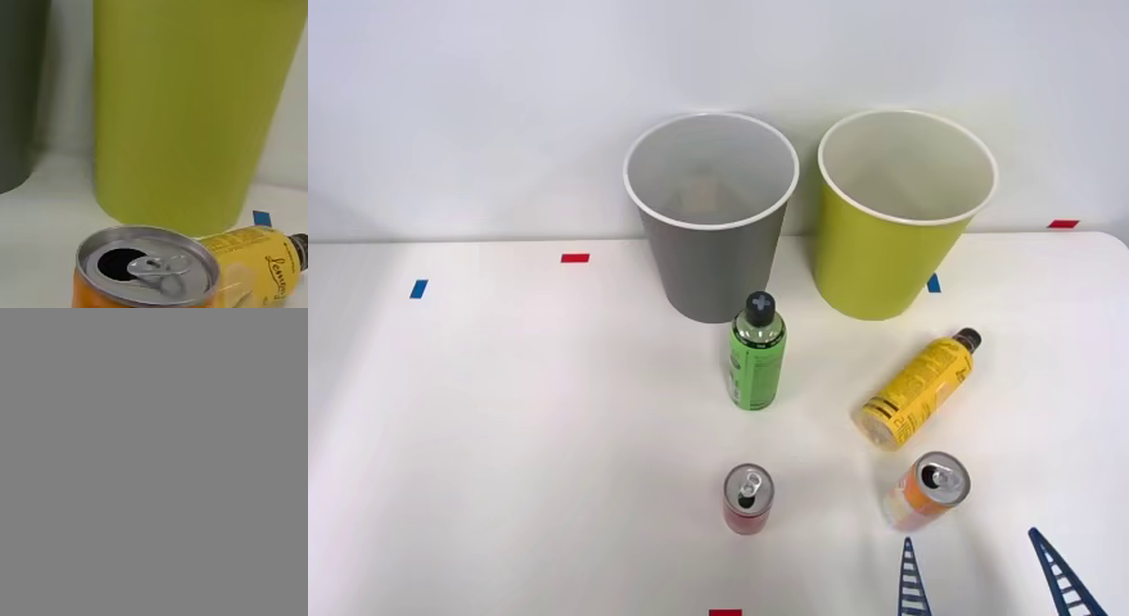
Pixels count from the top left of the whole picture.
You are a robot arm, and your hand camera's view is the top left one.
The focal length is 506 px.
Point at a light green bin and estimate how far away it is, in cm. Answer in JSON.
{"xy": [193, 97], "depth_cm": 40.6}
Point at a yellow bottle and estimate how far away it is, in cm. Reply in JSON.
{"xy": [245, 281], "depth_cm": 33.8}
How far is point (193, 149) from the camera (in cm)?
43.4
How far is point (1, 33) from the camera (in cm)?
41.8
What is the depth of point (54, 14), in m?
0.547
